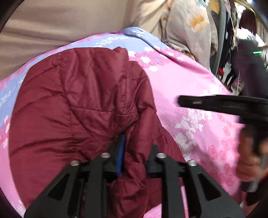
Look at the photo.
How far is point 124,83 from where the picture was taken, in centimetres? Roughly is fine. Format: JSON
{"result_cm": 13}
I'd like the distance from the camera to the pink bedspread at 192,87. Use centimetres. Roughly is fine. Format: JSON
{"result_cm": 29}
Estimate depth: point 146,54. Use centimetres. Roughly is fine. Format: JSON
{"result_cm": 36}
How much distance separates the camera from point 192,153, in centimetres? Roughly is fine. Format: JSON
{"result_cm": 16}
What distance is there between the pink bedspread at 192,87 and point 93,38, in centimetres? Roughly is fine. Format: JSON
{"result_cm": 49}
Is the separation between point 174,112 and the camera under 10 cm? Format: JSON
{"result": false}
